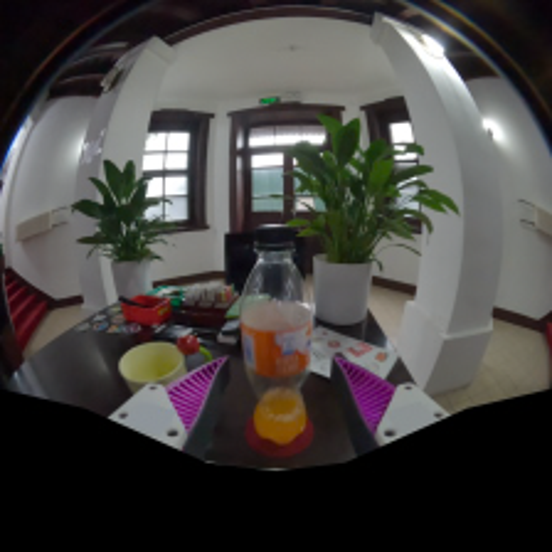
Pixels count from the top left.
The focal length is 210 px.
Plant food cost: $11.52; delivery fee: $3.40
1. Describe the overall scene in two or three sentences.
A gripper with purple ribbed fingers reaches over a dark table inside a room with white walls and dark-framed windows. On the table are a clear bottle with an orange label, a bowl, a red basket and other small items. Leafy green plants in pots stand on either side.
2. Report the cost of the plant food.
The plant food costs $11.52.
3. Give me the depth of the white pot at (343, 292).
Around 21.2 inches
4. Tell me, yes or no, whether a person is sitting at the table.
No, nobody is sitting at the table.
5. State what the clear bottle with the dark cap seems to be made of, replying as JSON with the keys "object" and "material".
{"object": "bottle", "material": "plastic"}
